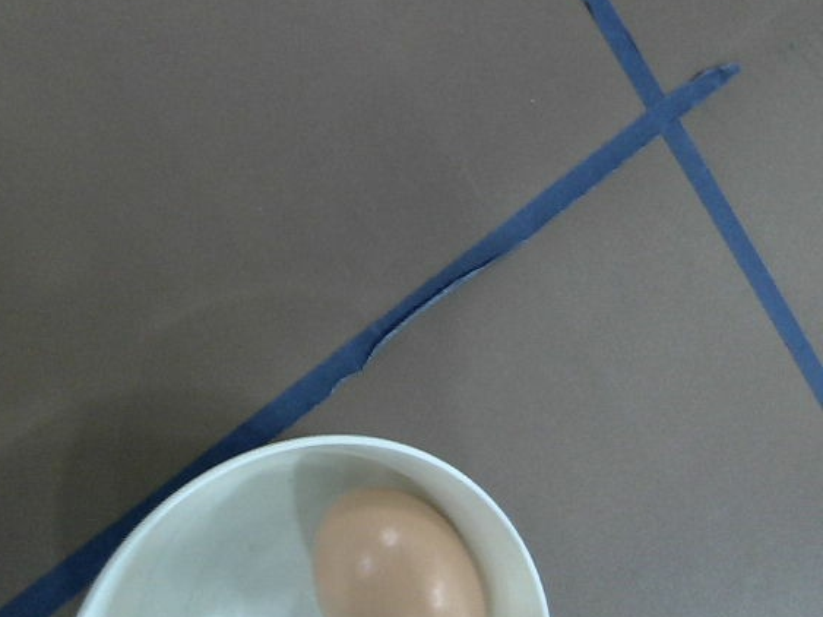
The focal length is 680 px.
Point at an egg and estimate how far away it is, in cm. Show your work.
Pixel: (395, 573)
Endpoints: (315, 562), (472, 562)
Size in pixels = 472 - 315 = 157 px
Physical size ≈ 4.4 cm
Distance = focal length · physical size / size in pixels = 680 · 4.4 / 157 = 19.1 cm
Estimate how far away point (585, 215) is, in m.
0.239
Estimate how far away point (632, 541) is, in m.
0.239
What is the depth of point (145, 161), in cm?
19.7
